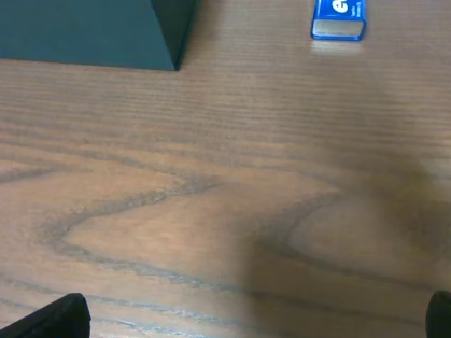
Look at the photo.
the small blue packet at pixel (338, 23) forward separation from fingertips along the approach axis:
20.7 centimeters
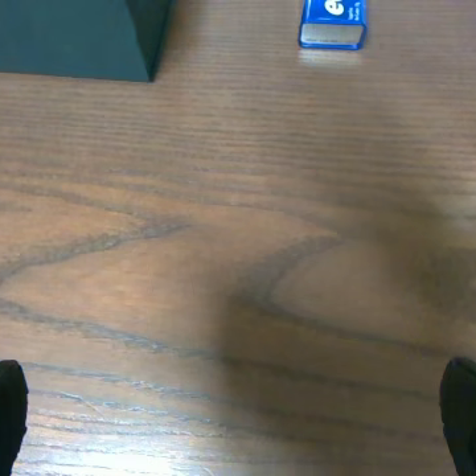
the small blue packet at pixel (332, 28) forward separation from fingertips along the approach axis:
20.7 centimeters
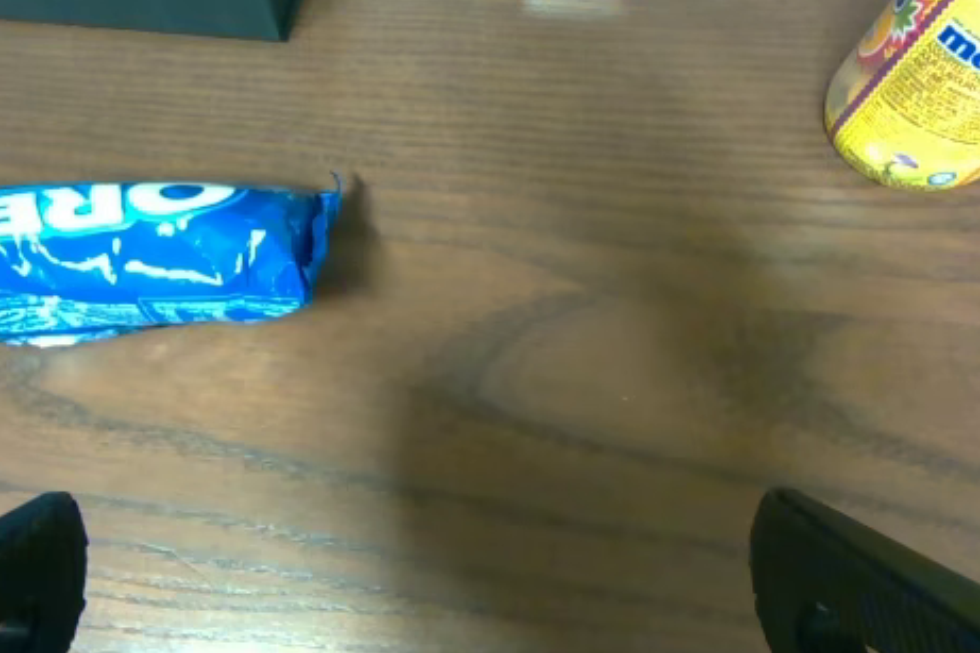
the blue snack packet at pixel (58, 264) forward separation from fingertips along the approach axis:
9.7 centimeters
